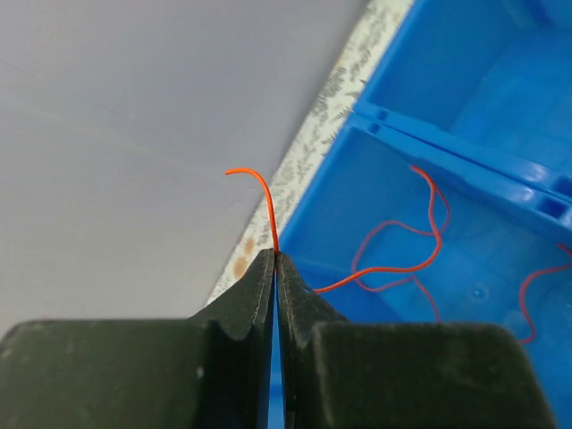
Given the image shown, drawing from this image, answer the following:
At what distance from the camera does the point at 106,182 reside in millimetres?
463

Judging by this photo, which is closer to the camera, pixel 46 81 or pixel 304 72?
pixel 46 81

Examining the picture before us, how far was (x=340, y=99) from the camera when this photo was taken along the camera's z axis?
48.8 centimetres

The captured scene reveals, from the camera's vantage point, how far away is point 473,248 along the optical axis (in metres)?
0.292

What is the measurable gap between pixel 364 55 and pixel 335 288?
1.072 feet

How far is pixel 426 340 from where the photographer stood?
0.033 m

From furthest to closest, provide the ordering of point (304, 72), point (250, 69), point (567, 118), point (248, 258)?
1. point (248, 258)
2. point (304, 72)
3. point (250, 69)
4. point (567, 118)

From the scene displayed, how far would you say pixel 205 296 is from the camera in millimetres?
631

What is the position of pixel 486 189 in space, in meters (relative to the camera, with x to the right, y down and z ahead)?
(0.113, -0.016, 0.189)

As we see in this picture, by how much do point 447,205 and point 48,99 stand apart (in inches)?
17.32

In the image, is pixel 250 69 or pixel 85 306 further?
pixel 85 306

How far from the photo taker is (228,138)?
0.506 meters

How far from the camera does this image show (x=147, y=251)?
21.20 inches

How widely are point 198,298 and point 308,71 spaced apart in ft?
1.385

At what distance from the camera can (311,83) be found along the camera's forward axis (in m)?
0.521

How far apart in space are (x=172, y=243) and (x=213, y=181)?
0.118 m

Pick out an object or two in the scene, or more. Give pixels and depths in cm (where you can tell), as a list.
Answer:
- blue bin (466, 142): 20.5 cm
- red cable (390, 269)

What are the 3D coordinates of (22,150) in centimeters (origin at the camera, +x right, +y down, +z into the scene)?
(-30.0, -7.9, 40.6)
